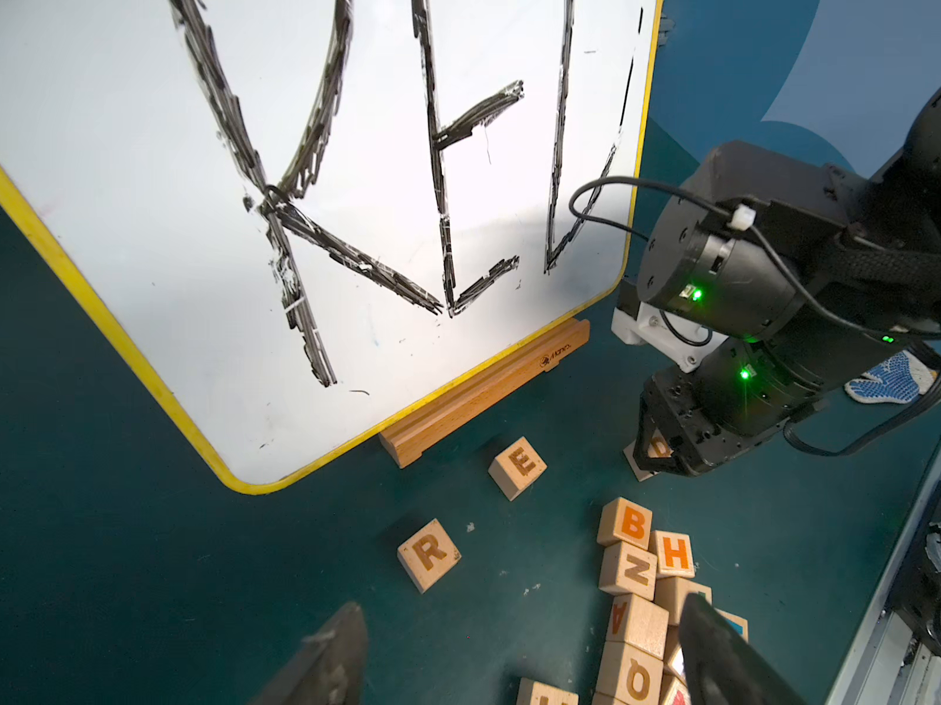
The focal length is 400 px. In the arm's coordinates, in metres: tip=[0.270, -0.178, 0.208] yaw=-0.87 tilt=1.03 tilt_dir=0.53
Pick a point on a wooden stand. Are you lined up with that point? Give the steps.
Wooden stand: pixel (414, 434)
Where the gripper would land if lowered straight down: (441, 617)
Offset right in the image: about -0.031 m
Offset up in the image: about 0.093 m
Image right, in the arm's axes = (cos(yaw), sin(yaw)) = (cos(-0.87), sin(-0.87)) = (0.645, -0.764)
Image up, in the arm's axes = (-sin(yaw), cos(yaw)) = (0.764, 0.645)
Move = offset right * image right + offset up * image up = -0.031 * (0.645, -0.764) + 0.093 * (0.764, 0.645) = (0.051, 0.084) m
New position = tip + move = (0.270, -0.178) + (0.051, 0.084) = (0.321, -0.094) m
Distance to move = sqrt(0.051^2 + 0.084^2) = 0.098 m
Lined up (within 0.02 m)? 0.098 >= 0.02, so no
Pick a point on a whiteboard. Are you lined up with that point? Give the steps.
Whiteboard: pixel (230, 172)
Where the gripper would land if lowered straight down: (441, 617)
Offset right in the image: about -0.110 m
Offset up in the image: about 0.133 m
Image right, in the arm's axes = (cos(yaw), sin(yaw)) = (cos(-0.87), sin(-0.87)) = (0.645, -0.764)
Image up, in the arm's axes = (-sin(yaw), cos(yaw)) = (0.764, 0.645)
Move = offset right * image right + offset up * image up = -0.110 * (0.645, -0.764) + 0.133 * (0.764, 0.645) = (0.031, 0.170) m
New position = tip + move = (0.270, -0.178) + (0.031, 0.170) = (0.301, -0.008) m
Distance to move = sqrt(0.031^2 + 0.170^2) = 0.173 m
Lined up (within 0.02 m)? 0.173 >= 0.02, so no
